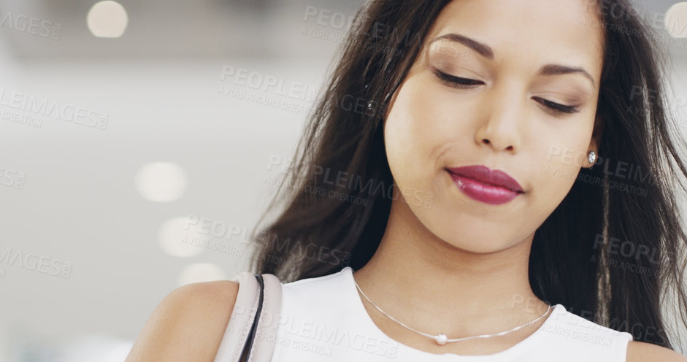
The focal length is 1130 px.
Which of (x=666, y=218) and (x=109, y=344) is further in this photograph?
(x=109, y=344)

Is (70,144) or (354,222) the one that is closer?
(354,222)

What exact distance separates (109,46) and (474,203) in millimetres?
6748

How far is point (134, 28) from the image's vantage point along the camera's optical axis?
312 inches

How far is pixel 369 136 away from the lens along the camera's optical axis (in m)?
1.89

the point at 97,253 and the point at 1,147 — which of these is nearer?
the point at 1,147

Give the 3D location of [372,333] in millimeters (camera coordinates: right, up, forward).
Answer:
(45, -236, 1735)

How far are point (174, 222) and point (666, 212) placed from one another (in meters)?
8.38

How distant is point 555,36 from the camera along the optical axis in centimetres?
171

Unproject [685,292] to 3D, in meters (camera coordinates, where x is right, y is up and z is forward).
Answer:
(0.63, -0.21, 2.08)

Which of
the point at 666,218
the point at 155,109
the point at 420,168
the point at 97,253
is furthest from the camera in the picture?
the point at 97,253

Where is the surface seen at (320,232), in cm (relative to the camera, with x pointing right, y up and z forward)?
(-4, -9, 197)

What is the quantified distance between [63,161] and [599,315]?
7.33m

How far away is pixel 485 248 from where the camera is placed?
5.65 feet

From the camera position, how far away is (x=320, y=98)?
6.83ft

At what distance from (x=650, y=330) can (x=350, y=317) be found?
1.93 ft

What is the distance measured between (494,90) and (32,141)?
24.1 feet

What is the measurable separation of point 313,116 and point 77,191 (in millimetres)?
7484

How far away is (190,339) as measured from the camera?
1.63m

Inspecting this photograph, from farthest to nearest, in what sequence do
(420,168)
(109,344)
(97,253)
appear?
(109,344) → (97,253) → (420,168)

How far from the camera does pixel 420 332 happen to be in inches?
69.8

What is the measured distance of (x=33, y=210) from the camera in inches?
377

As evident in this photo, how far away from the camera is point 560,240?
6.68 feet
